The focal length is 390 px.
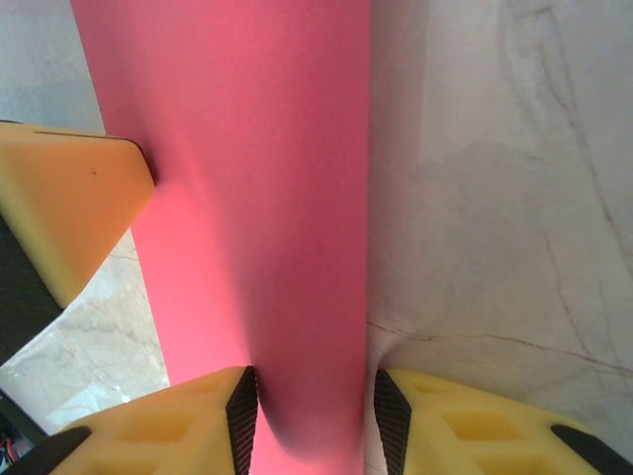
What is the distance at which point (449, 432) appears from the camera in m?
0.06

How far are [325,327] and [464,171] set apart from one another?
45 millimetres

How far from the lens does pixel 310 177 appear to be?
74mm

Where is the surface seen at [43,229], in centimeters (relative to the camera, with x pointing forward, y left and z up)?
(7.4, 5.2, 0.2)

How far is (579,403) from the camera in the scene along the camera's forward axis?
68 millimetres

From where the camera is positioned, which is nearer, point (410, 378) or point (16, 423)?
point (410, 378)

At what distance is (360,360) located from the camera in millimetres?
89

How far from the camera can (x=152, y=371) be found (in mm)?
159

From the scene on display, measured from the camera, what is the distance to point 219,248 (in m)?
0.10

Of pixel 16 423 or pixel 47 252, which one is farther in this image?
pixel 16 423

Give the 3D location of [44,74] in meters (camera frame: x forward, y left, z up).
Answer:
(0.117, 0.081, 0.050)

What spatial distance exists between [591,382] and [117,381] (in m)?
0.19

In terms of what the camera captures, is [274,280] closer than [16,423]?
Yes

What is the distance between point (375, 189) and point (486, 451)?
46 mm

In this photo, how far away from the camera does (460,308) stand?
0.240 ft

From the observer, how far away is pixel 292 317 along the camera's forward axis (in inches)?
3.57

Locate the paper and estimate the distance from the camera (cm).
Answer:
[257, 198], 8.4 cm

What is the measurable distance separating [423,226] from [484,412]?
0.03 m
